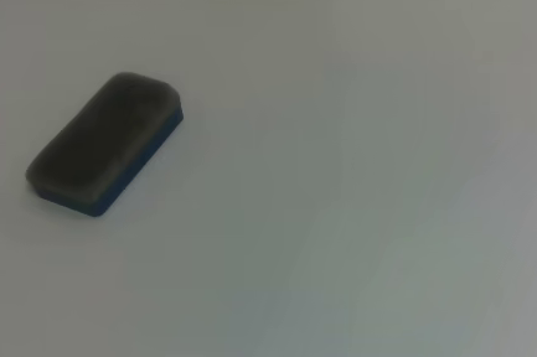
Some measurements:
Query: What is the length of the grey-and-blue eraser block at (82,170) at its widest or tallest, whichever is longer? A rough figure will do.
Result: ~11 cm
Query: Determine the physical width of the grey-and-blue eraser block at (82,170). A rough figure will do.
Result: ~6 cm
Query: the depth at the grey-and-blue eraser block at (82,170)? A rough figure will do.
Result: ~48 cm
